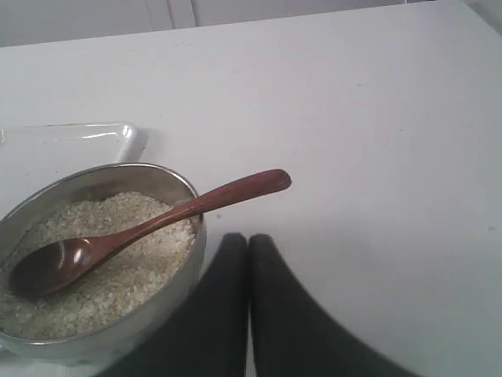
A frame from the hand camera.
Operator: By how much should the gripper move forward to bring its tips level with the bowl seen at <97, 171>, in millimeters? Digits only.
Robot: 195
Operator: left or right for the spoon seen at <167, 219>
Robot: left
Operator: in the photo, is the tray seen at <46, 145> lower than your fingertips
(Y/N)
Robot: N
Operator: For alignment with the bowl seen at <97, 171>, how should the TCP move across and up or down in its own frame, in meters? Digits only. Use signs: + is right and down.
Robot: (-0.107, 0.054)
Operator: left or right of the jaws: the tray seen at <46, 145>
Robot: left
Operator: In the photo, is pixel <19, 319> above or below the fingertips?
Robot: below
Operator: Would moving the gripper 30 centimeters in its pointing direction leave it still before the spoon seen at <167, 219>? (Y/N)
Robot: N
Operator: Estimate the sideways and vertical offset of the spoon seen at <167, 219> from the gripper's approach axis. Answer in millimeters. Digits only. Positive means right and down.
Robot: (-45, 58)
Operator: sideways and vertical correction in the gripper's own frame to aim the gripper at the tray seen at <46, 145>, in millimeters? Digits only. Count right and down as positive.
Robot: (-218, 90)
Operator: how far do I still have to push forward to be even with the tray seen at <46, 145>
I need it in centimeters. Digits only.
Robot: 35.7
